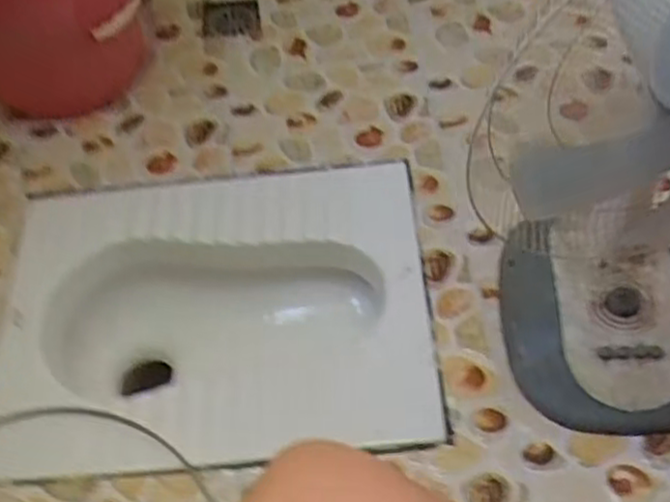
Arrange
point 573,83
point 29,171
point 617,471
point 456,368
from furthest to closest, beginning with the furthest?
point 29,171 → point 573,83 → point 456,368 → point 617,471

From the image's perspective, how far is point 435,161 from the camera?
1042 millimetres

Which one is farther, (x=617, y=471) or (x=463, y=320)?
(x=463, y=320)

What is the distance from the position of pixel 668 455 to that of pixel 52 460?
662 mm

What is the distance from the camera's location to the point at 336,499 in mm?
444

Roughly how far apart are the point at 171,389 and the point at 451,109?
0.573 m

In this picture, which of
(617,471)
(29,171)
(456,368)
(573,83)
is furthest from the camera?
(29,171)

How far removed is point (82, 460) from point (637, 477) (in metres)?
0.595

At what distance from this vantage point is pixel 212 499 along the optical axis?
787mm

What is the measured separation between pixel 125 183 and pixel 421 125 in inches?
17.28

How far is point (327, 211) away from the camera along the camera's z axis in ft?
3.682

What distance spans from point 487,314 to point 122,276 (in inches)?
20.57

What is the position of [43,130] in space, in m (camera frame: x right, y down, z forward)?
(-0.451, -0.186, 1.199)

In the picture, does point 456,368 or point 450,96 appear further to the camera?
point 450,96

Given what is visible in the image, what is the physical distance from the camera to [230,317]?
102.9cm

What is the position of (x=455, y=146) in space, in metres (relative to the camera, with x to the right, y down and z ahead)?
(0.171, -0.148, 1.058)

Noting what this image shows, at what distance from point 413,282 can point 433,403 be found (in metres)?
0.153

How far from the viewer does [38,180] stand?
44.41 inches

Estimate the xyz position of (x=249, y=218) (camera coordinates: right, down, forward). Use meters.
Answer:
(-0.127, -0.048, 1.139)

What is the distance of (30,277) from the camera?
1.046 m

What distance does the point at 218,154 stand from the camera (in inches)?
44.31

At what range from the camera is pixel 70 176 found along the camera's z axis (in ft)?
3.710
